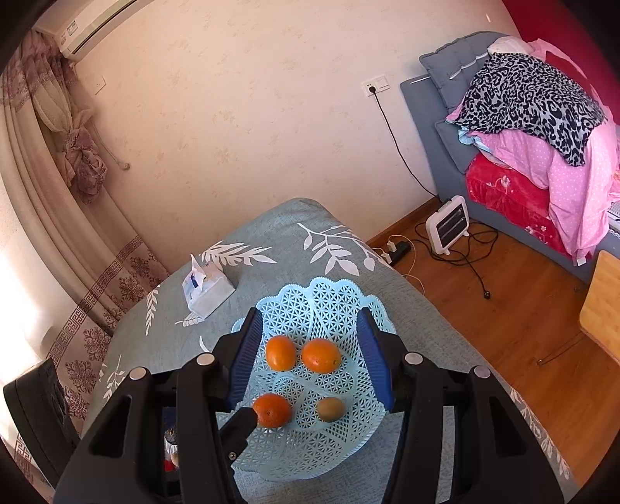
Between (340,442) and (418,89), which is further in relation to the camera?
(418,89)

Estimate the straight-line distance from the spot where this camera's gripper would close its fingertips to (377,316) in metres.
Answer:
0.100

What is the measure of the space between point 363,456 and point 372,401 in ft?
0.181

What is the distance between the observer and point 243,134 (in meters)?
1.029

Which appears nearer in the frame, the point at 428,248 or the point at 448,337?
the point at 448,337

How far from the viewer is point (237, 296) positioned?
0.423 meters

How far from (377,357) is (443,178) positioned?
1.537m

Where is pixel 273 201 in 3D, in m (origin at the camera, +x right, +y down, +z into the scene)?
(-0.174, -0.273, 1.214)

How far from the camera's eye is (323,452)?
14.7 cm

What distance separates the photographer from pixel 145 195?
39.64 inches

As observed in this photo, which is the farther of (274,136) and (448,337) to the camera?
(274,136)

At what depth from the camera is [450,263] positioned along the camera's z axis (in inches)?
42.98

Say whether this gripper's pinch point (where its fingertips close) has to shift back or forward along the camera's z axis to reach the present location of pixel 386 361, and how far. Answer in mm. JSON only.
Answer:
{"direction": "back", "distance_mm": 53}

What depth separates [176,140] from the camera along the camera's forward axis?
0.945 metres

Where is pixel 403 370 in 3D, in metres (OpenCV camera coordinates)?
(0.033, 0.040, 0.070)

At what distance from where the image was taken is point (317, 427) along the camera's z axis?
186 mm

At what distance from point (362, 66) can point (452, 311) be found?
134.2 centimetres

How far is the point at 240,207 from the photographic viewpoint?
1180 millimetres

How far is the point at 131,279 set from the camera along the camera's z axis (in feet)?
2.616

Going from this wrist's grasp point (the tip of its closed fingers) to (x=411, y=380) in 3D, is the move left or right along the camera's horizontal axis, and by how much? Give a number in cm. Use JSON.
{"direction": "right", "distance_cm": 3.4}

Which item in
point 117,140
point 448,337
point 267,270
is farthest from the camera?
point 117,140

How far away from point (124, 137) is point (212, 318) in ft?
3.697

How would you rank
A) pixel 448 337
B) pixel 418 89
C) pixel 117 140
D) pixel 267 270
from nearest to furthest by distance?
pixel 448 337 → pixel 267 270 → pixel 117 140 → pixel 418 89

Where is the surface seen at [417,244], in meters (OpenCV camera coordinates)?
(0.660, -0.062, 1.321)

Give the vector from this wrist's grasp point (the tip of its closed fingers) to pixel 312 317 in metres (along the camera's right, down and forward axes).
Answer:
(0.005, 0.039, 0.148)

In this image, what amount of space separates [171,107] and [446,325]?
51.55 inches

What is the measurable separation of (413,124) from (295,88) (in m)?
0.742
